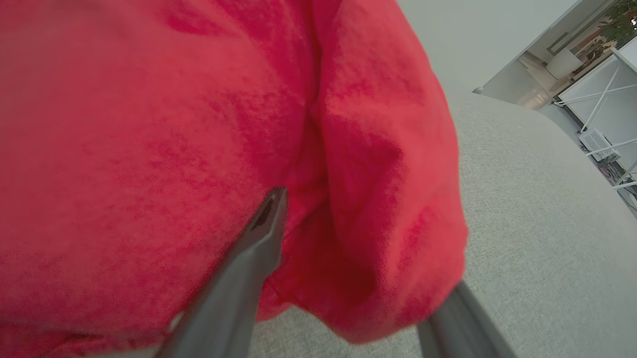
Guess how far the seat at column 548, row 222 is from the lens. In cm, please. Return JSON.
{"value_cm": 27.3}
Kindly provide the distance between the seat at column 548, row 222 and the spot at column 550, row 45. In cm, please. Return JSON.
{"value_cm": 424.4}
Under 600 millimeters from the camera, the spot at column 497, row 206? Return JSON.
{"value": true}
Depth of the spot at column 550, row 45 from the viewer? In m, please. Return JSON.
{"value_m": 3.118}
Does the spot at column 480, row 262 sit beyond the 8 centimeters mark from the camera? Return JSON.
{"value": true}
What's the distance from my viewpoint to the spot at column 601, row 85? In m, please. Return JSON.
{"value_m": 2.434}
